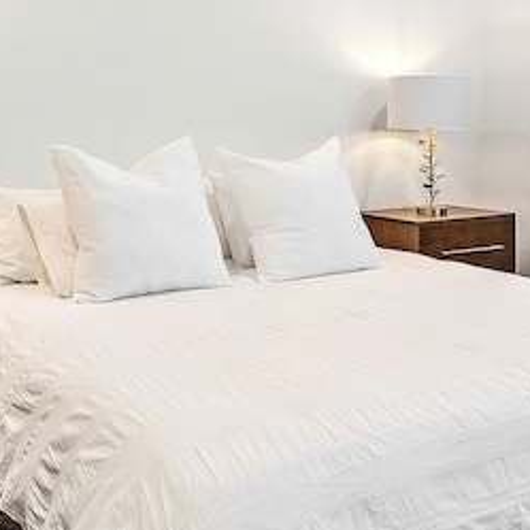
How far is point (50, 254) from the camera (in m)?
2.935
